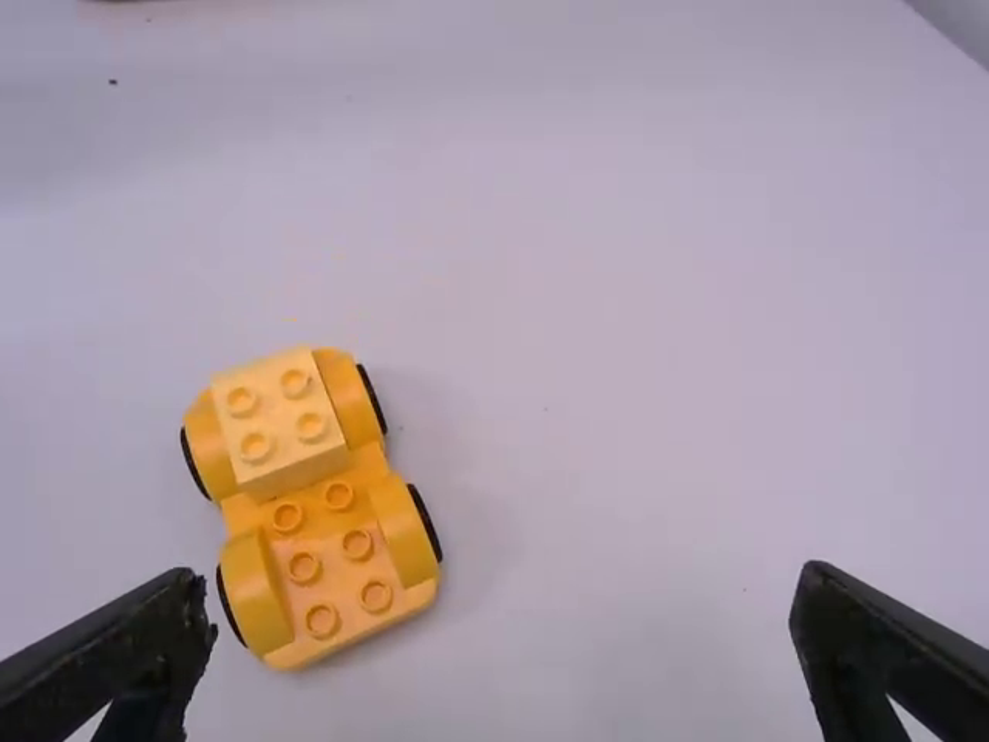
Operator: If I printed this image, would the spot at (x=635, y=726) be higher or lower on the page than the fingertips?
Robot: In the image, the spot at (x=635, y=726) appears lower than the fingertips.
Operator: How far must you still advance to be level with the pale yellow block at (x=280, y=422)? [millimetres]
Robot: 83 mm ahead.
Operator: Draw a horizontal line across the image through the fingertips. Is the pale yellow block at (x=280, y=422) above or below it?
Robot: The pale yellow block at (x=280, y=422) appears above the fingertips in the image.
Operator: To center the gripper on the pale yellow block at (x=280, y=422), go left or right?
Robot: It's left for the pale yellow block at (x=280, y=422).
